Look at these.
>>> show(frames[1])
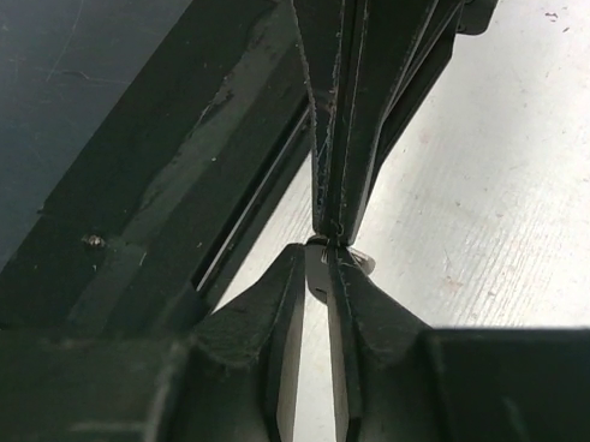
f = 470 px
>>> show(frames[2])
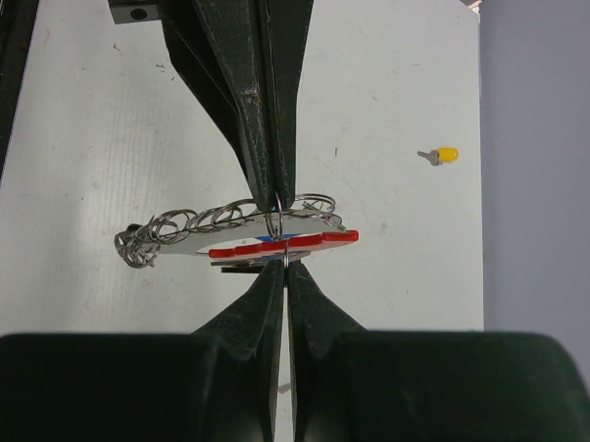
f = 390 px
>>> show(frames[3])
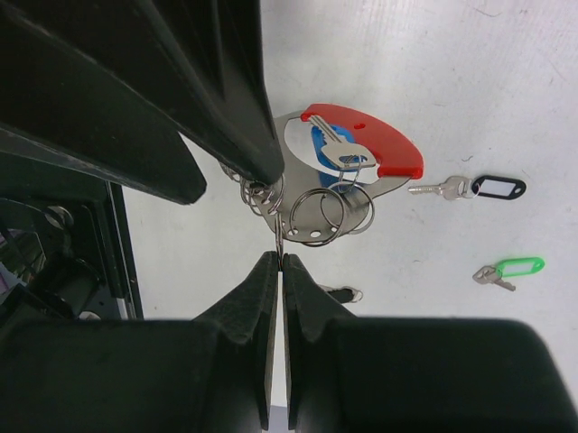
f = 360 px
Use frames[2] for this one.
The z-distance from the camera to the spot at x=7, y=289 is 29.9 cm.
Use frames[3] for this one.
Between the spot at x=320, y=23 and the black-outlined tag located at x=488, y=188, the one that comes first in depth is the spot at x=320, y=23.
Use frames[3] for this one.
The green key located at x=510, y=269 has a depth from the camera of 37.2 cm.
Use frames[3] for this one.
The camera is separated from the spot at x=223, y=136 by 8.3 cm.
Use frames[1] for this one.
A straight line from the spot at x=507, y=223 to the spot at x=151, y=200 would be 24.3 cm long.
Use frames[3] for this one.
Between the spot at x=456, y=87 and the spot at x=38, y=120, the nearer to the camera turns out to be the spot at x=38, y=120.
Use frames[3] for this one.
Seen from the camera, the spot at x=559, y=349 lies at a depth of 44.2 cm.
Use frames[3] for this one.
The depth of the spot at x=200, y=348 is 3.6 cm.
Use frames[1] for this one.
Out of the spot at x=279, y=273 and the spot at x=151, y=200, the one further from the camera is the spot at x=151, y=200.
